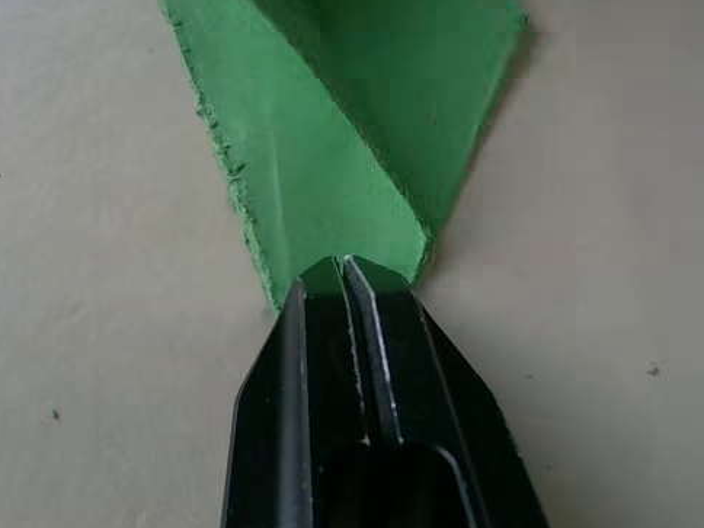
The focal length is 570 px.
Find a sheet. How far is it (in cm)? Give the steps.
Location: (348, 83)
Endpoints: (204, 120), (520, 6)
Size in pixels = √((520 − 204)² + (120 − 6)²) = 336 px
Actual size ≈ 7.5 cm
Distance = focal length × actual size / size in pixels = 570 × 7.5 / 336 = 12.7 cm
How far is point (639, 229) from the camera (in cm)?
10.4
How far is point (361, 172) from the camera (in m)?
0.112
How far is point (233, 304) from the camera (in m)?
0.104
